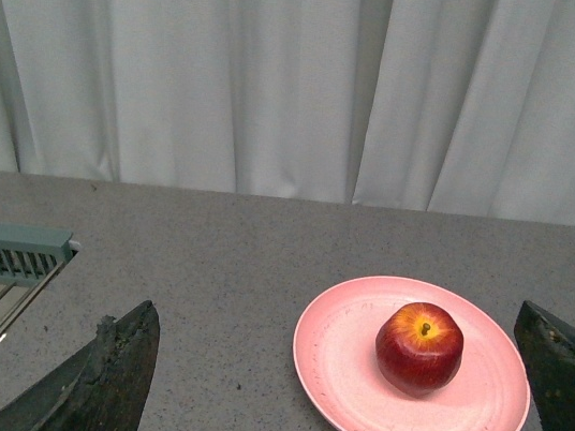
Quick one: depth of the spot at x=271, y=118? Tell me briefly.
Around 0.686 meters.
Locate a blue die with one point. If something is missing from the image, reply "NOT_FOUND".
NOT_FOUND
